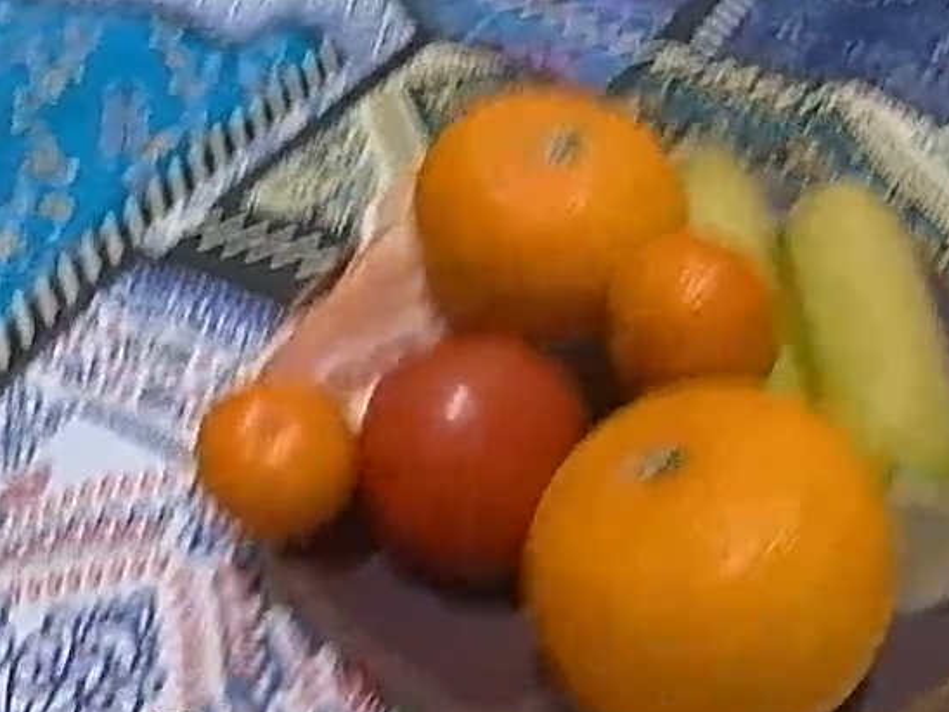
1. If only a small patch of counter is free, is the big orange near <705, 586> the worse one to put there rather than the small orange near <272, 453>?
Yes.
2. If a slot were just wide enough for the big orange near <705, 586> to pass through, could the small orange near <272, 453> pass through it too?
Yes.
3. In image coordinates where y increases downward, which object has the smaller y value: the small orange near <272, 453> or the big orange near <705, 586>?
The small orange.
4. Would sliding the big orange near <705, 586> a little rightward in the image bring it nearer to the red tomato near <475, 421>?
No.
5. If a strip of tape covers one side edge of the picture far enough to hide the big orange near <705, 586> but not the small orange near <272, 453>, which edge is it on: left or right?
Right.
6. If you listed the objects in the order a Hebrew reader scans a line, which comes last, the red tomato near <475, 421> or the small orange near <272, 453>?
The small orange.
